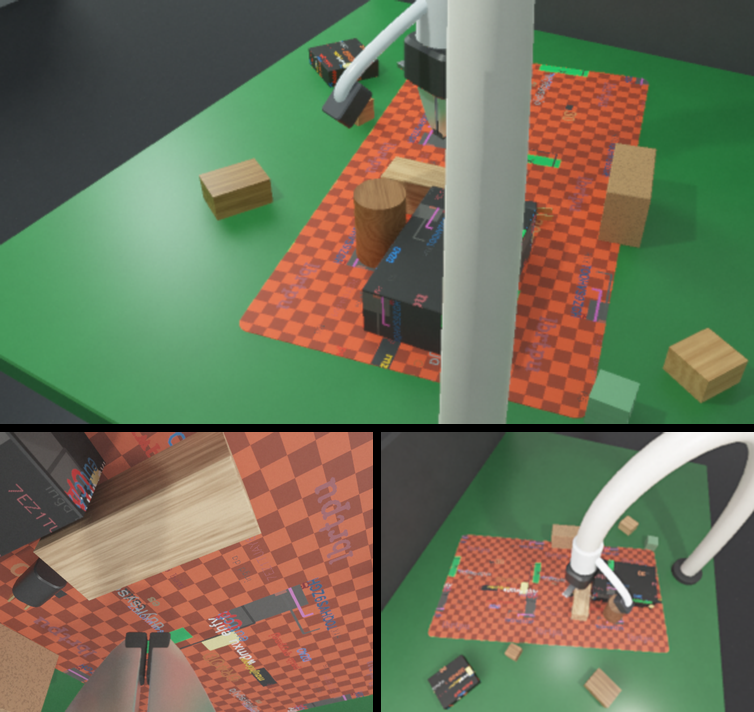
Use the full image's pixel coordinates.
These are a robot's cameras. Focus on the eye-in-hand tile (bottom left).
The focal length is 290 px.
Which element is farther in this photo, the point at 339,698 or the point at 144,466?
the point at 339,698

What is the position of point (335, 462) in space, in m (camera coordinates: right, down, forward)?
(0.083, -0.061, 0.161)

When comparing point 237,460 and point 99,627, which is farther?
point 99,627

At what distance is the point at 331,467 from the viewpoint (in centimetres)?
16.3

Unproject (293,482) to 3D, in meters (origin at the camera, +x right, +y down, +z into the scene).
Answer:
(0.063, -0.052, 0.168)

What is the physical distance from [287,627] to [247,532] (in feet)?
0.54

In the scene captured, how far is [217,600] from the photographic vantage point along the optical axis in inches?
9.47

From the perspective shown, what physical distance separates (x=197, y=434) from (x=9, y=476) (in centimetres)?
8.8

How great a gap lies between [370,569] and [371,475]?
3.22 inches

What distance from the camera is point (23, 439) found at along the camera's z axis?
0.10 metres

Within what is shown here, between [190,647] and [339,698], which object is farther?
[339,698]

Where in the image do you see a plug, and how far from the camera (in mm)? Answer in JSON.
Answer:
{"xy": [37, 585], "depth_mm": 190}

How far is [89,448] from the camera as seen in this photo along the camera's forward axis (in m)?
0.14

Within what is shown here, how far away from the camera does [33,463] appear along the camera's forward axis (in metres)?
0.10

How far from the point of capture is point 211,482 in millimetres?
119

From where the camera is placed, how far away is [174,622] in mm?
260

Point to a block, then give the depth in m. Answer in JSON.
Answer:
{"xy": [154, 518], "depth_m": 0.131}

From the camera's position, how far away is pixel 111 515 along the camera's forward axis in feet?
0.42

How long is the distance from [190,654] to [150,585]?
0.11 m
